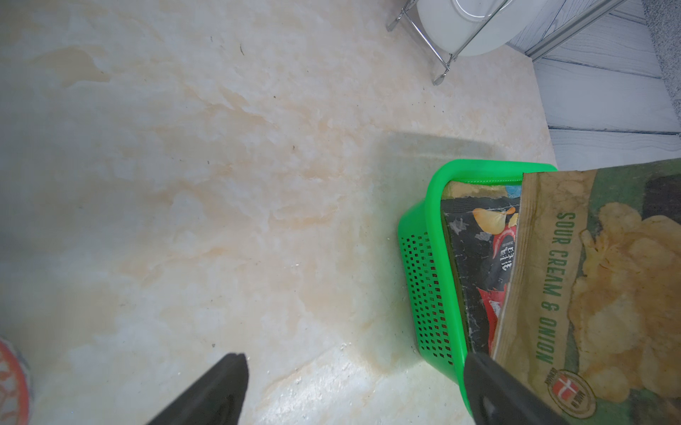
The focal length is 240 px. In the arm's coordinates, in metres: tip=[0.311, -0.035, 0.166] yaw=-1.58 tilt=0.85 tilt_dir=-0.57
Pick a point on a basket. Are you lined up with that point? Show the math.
Basket: pixel (435, 205)
Going straight down, the gripper lands at: (264, 314)
Error right in the picture ≈ 0.133 m
Error up in the picture ≈ 0.094 m
Picture right, in the arm's axes = (cos(yaw), sin(yaw)) = (cos(-1.58), sin(-1.58)) = (-0.009, -1.000)
Picture up, in the arm's axes = (-sin(yaw), cos(yaw)) = (1.000, -0.009)
Move = error right × picture right + error up × picture up = 0.133 × (-0.009, -1.000) + 0.094 × (1.000, -0.009) = (0.093, -0.134) m
Goal = tip + move = (0.311, -0.035) + (0.093, -0.134) = (0.404, -0.169) m
Length of the move = √(0.093² + (-0.134)²) = 0.163 m
Lined up (within 0.02 m)? 0.163 ≥ 0.02, so no
